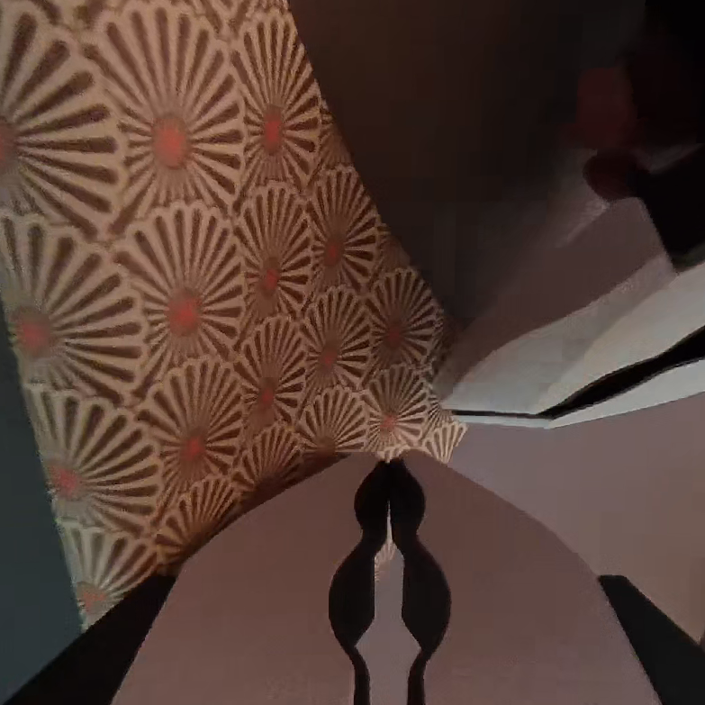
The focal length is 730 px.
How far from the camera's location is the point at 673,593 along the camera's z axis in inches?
13.64

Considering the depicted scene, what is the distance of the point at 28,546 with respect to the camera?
9.9cm

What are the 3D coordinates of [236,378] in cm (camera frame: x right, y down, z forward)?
(-1.6, 0.5, 10.2)

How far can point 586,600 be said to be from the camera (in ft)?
0.281

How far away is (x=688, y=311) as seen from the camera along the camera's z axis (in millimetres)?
118

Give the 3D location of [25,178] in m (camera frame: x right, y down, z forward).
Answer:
(-0.032, -0.015, 0.079)

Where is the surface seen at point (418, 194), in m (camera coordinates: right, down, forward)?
(0.012, -0.025, 0.134)

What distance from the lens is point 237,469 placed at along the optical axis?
108mm

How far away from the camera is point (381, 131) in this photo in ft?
0.409

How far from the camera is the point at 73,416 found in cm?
8.7

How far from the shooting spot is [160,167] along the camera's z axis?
0.085 meters

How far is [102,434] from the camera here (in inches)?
3.47
